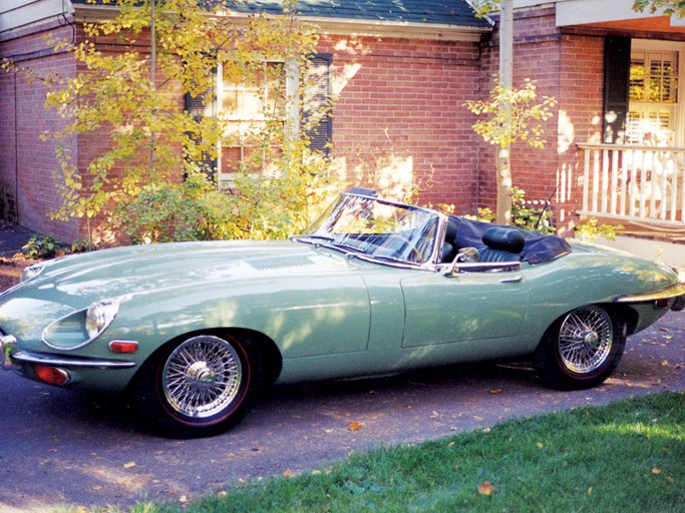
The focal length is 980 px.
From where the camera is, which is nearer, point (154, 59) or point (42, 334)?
point (42, 334)

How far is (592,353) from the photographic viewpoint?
22.5 ft

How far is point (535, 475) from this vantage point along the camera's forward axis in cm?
488

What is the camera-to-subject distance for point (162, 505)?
451cm

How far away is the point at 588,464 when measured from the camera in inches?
199

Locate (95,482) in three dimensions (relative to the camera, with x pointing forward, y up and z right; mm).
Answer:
(4883, -1129, -1231)

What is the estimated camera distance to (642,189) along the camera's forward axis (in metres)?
12.5

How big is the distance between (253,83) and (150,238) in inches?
115

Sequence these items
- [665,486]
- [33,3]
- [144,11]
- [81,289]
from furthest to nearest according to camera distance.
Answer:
[33,3]
[144,11]
[81,289]
[665,486]

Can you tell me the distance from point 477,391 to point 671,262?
21.7 ft

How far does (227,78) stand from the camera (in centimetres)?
1184

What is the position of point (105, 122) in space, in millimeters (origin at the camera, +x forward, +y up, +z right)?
(12211, 1671, -2954)

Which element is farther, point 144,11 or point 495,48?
point 495,48

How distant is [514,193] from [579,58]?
209 centimetres

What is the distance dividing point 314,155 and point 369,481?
6411mm

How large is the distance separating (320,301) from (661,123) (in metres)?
10.6

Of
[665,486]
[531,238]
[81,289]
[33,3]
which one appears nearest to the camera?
[665,486]

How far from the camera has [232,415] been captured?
5.66 meters

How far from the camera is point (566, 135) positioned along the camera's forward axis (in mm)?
13680

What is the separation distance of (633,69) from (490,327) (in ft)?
30.7

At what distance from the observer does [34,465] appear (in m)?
5.11

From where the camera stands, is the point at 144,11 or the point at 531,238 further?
the point at 144,11

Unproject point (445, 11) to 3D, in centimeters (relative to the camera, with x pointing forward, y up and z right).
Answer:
(1457, 365, 154)
